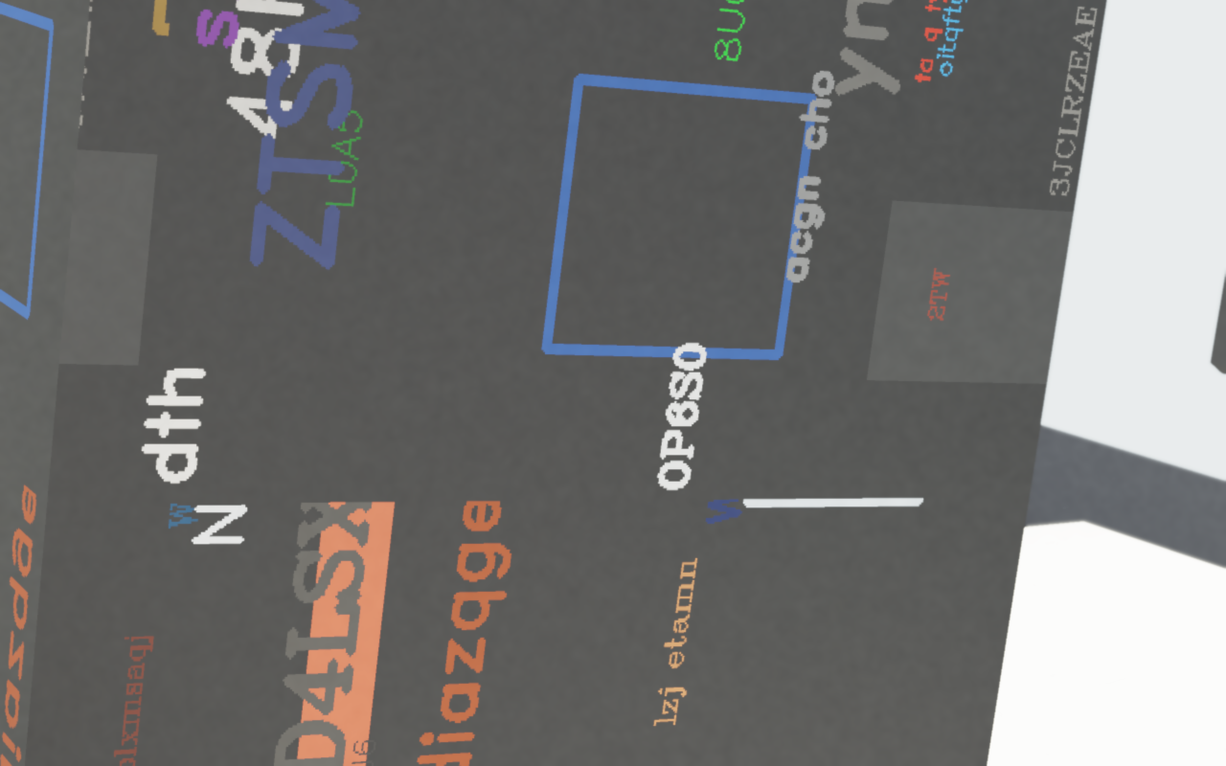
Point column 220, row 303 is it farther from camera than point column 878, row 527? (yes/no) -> no
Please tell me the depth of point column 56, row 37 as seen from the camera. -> approx. 34.0 centimeters
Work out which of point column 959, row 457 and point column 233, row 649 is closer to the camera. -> point column 233, row 649
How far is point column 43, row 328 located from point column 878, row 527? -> approx. 13.7 centimeters
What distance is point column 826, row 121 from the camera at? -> approx. 38.7 centimeters
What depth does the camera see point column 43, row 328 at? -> approx. 34.3 centimeters
